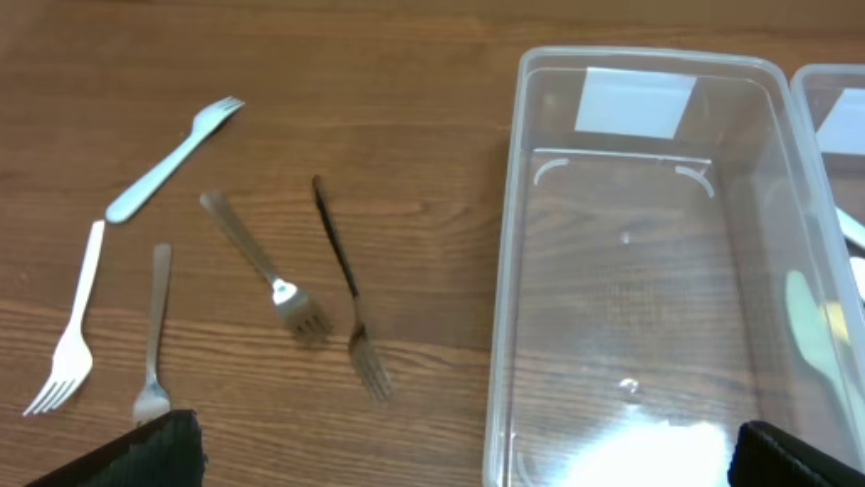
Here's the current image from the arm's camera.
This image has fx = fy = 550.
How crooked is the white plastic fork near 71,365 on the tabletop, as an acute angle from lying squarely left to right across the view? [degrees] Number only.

89

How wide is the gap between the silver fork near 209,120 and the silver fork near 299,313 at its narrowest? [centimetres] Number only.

4

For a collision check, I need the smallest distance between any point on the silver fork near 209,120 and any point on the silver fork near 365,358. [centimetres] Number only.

12

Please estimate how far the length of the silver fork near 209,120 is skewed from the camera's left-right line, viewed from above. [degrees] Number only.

60

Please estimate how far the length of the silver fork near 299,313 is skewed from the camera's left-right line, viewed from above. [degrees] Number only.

53

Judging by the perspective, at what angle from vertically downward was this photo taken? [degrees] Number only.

33

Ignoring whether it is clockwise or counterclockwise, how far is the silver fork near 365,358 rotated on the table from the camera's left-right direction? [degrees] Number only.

70

